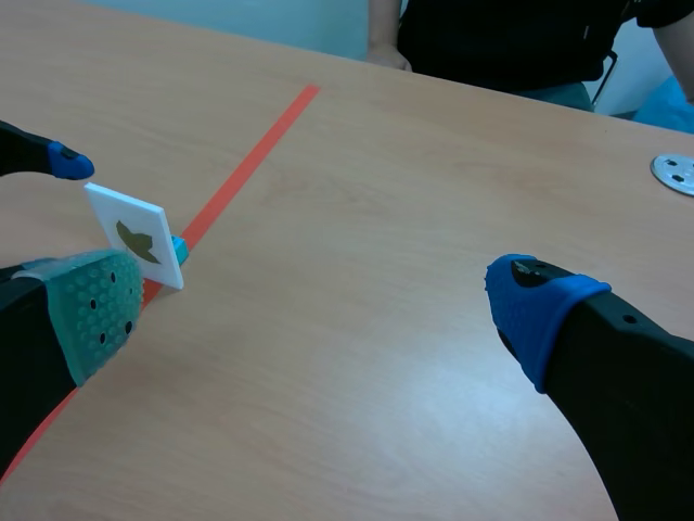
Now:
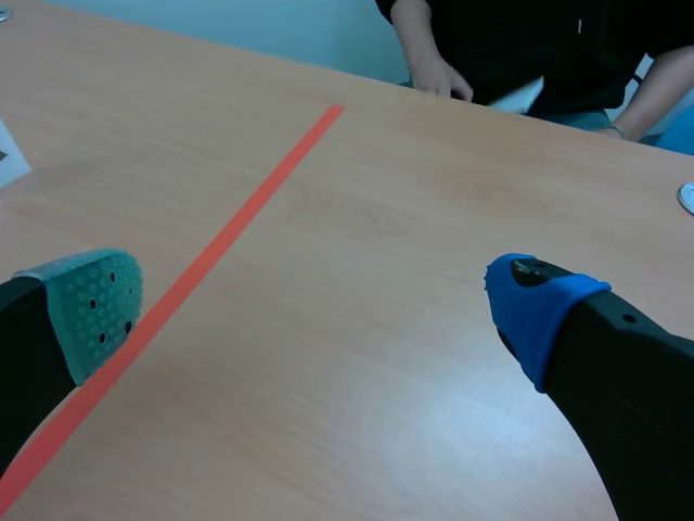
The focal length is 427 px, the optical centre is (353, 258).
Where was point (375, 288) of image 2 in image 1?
[357, 267]
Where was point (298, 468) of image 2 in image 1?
[286, 446]
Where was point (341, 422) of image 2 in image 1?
[327, 400]
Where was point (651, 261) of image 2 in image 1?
[626, 232]
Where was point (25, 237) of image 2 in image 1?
out of view
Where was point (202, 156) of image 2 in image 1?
[177, 141]
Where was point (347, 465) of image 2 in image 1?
[334, 441]
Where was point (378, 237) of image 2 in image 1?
[359, 217]
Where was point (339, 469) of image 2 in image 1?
[327, 446]
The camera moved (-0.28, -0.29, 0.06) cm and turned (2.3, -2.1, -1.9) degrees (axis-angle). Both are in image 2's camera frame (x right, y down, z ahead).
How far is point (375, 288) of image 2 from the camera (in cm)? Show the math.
Same point in image 1: (357, 267)
Lens distortion: small
Without the rotation = (357, 267) rotated by (-2.3, 2.1, 1.9) degrees = (372, 285)
Parallax in x = 372 - 375 = -3 px, too small to triangulate
Depth ≈ 39.3 cm
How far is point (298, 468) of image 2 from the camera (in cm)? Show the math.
Same point in image 1: (286, 446)
Lens distortion: small
Without the rotation = (286, 446) rotated by (-2.3, 2.1, 1.9) degrees = (294, 464)
Parallax in x = 294 - 298 = -4 px, too small to triangulate
Depth ≈ 29.0 cm
